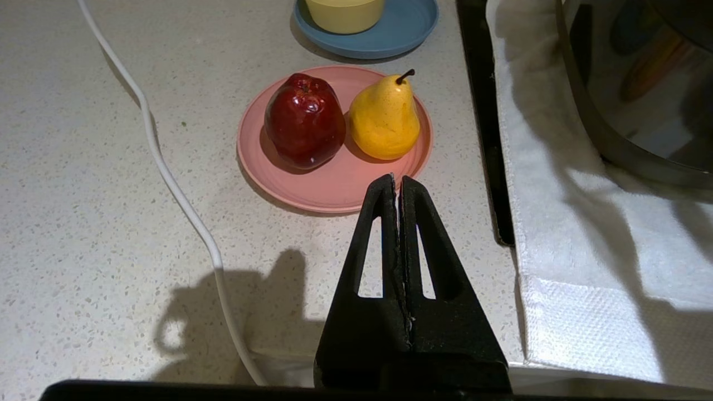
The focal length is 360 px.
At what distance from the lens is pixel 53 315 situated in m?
0.298

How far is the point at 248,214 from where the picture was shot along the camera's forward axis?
13.70 inches

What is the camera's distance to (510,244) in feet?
1.094

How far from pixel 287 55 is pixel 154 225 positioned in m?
0.269

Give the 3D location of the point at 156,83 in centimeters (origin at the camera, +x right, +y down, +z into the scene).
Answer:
(-24.7, -15.0, 44.1)

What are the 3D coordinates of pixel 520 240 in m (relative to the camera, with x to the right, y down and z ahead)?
(0.147, 0.032, 0.328)

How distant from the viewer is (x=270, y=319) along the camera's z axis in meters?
0.298

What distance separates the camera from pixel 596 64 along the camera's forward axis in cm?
33.3

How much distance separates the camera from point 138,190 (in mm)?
362

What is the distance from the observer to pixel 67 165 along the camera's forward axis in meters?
0.377

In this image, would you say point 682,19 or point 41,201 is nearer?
point 682,19

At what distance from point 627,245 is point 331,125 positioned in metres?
0.291

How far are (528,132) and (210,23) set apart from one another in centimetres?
44.4

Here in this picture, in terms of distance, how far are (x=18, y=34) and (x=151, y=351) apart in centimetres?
49.9

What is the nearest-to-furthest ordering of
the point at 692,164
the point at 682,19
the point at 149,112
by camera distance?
the point at 682,19, the point at 692,164, the point at 149,112

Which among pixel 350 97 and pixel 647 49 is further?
pixel 350 97

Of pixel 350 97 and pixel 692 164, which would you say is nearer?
pixel 692 164

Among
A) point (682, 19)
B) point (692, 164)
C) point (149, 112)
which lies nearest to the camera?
point (682, 19)

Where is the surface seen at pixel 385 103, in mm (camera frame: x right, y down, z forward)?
(25, -91, 323)

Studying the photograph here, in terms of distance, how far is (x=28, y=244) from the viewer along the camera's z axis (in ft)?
1.087

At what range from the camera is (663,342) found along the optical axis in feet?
0.958

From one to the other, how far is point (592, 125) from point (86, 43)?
626mm

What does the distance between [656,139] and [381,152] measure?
0.784 feet
